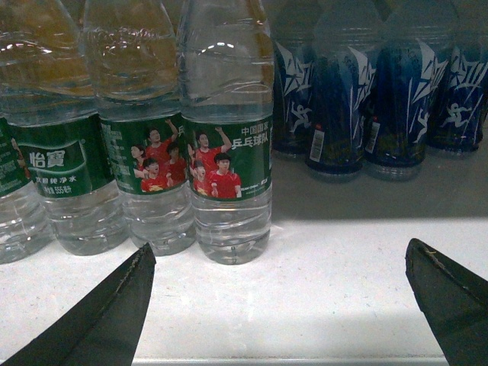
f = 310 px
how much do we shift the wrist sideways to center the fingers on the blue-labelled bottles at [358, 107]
4.2 in to the right
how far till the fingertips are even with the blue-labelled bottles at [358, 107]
9.7 in
